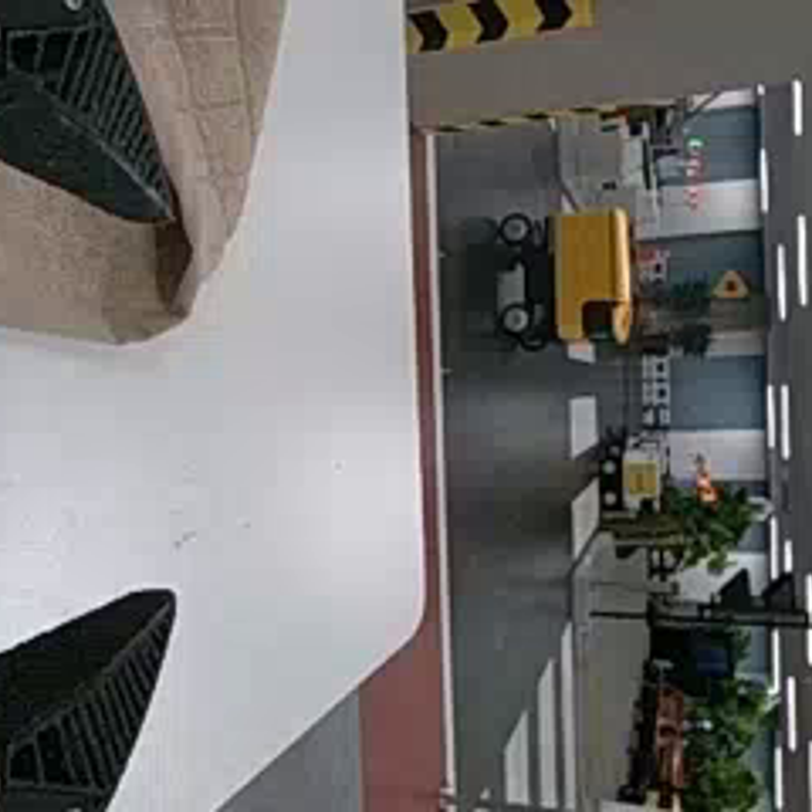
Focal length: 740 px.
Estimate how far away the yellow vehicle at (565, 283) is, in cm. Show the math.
Actual size ≈ 71.7 cm
Opposite edges: (565, 214), (565, 340)
Size in pixels = 340 - 214 = 126 px
Distance from the camera = focal length * actual size / size in pixels = 740 * 71.7 / 126 = 421.1 cm
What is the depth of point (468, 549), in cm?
364.3
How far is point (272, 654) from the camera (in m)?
0.41
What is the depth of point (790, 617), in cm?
613.9
